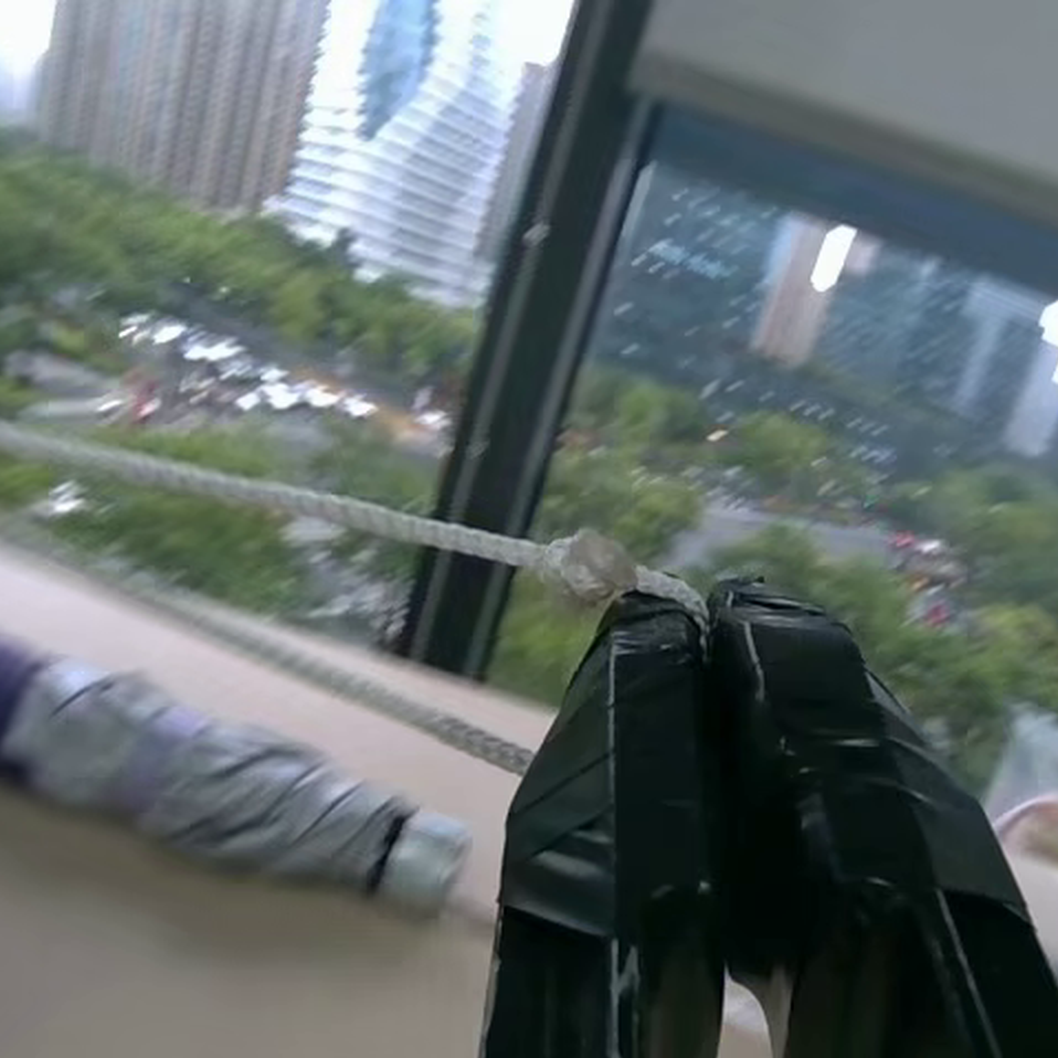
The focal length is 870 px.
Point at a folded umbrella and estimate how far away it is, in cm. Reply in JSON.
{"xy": [173, 763], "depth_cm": 33.0}
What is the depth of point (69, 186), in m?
1.020
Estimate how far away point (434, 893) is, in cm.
34.3
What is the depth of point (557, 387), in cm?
84.5
